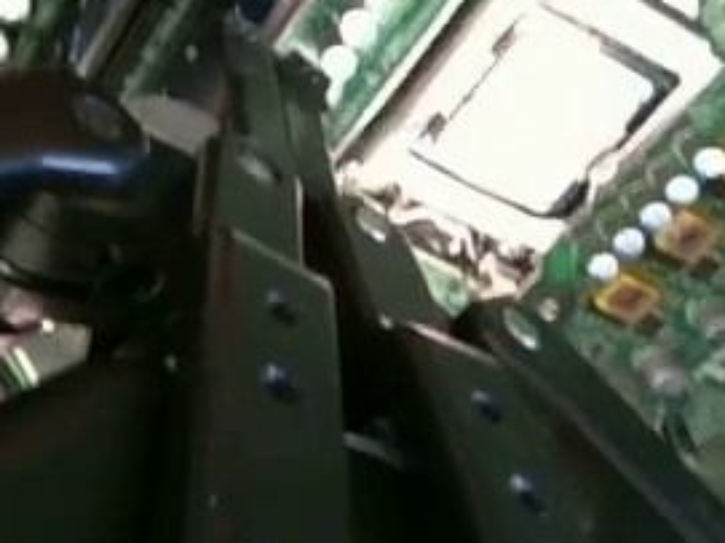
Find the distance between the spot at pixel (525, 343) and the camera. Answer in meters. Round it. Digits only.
0.12
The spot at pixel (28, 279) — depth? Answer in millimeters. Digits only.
106
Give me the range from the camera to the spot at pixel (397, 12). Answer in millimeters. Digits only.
187
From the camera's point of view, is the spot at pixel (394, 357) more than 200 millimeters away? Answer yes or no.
no
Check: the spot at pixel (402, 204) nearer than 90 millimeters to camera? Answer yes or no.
no
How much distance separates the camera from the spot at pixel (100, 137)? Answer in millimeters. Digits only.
108
